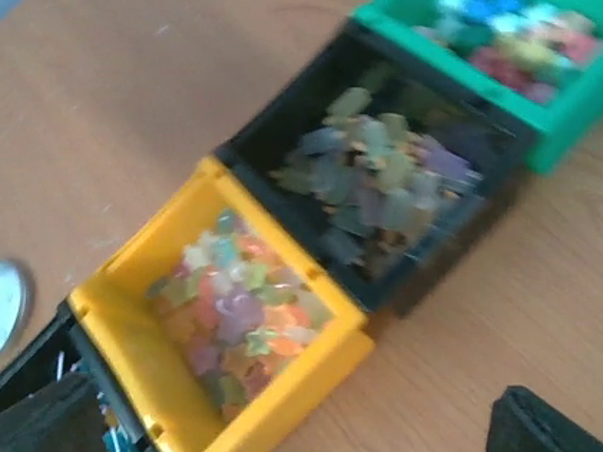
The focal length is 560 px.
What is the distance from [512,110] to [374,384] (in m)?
0.170

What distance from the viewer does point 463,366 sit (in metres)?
0.316

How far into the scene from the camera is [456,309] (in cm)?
32.9

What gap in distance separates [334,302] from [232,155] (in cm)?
11.4

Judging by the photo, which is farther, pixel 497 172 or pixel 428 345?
pixel 428 345

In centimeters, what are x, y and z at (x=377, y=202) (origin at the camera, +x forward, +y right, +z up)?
(36.2, 4.9, 1.5)

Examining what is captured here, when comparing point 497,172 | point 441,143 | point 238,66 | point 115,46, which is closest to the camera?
point 497,172

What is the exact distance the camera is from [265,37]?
468 millimetres

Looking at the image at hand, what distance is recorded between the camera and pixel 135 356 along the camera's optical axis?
1.044 feet

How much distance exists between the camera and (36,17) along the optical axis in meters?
0.609

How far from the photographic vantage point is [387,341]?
336mm

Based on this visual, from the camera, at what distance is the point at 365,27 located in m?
0.334

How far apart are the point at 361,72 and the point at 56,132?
0.997 ft

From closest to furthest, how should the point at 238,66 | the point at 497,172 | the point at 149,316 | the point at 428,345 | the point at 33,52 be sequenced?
the point at 497,172 < the point at 428,345 < the point at 149,316 < the point at 238,66 < the point at 33,52

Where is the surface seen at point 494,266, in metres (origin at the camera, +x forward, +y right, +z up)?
(0.329, 0.113, -0.024)

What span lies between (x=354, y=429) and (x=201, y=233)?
167 millimetres

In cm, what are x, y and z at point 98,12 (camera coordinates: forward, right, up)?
(57.1, -21.1, 22.2)

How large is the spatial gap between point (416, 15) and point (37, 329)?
0.372 meters

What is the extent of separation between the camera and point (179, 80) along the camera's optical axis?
1.596 ft

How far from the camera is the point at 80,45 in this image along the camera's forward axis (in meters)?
0.559

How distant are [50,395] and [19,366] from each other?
34.1 cm

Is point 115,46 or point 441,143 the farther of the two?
point 115,46
